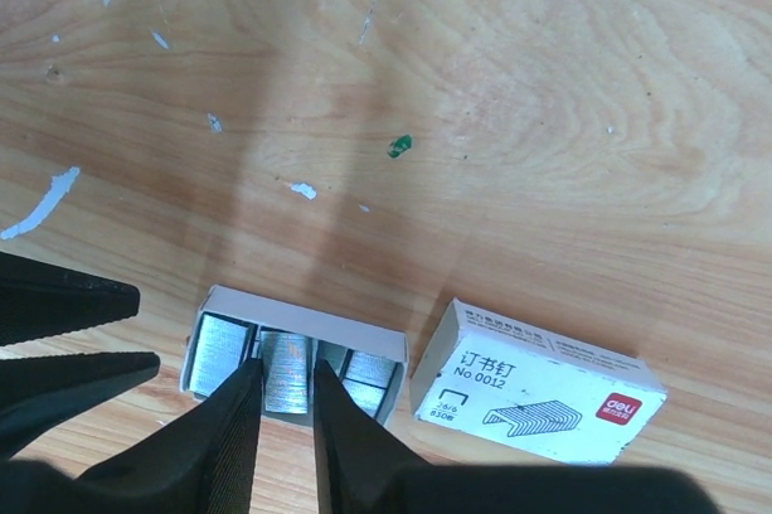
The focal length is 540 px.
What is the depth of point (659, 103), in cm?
11.5
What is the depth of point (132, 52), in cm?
12.3
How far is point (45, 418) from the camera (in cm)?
11.1
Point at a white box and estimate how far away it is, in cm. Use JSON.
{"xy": [537, 391], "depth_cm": 13.4}
